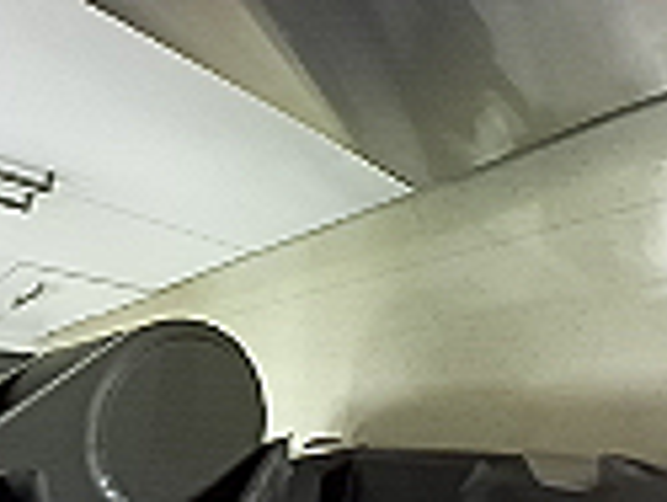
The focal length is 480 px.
Operator: What distance separates the spot at pixel 445,210 from the camera?
Robot: Around 88.0 centimetres.
Operator: between the spot at pixel 562,146 and the spot at pixel 370,472 which is further from camera
Robot: Probably the spot at pixel 562,146.
Operator: Is the spot at pixel 552,242 nearer than 180 centimetres to the camera or not? (yes/no)
Robot: Yes
Operator: Could you check which is nearer to the camera, the spot at pixel 578,333 or the spot at pixel 477,333?
Robot: The nearer one is the spot at pixel 578,333.
Operator: What's the as-the-crow-flies distance from the spot at pixel 370,472 to the spot at pixel 562,146?
Robot: My estimate is 56.6 centimetres.
Operator: Measure the spot at pixel 445,210 to the spot at pixel 552,242, straight line.
Robot: Just about 21.3 centimetres.
